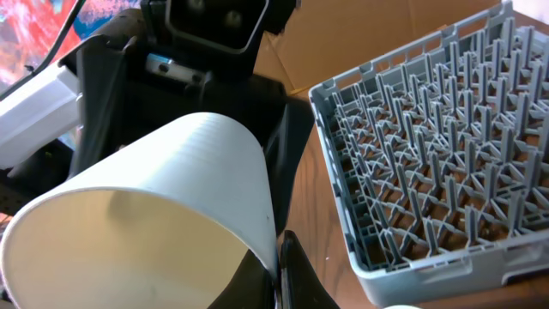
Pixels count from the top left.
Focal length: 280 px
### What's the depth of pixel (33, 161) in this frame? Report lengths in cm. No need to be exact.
33 cm, roughly.

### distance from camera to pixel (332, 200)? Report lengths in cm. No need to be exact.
It's 57 cm away.

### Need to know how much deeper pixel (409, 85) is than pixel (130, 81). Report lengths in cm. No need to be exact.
Looks like 50 cm.

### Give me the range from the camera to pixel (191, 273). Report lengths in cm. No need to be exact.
The camera is 12 cm from pixel (191, 273).

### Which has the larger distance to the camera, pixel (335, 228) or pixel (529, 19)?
I think pixel (529, 19).

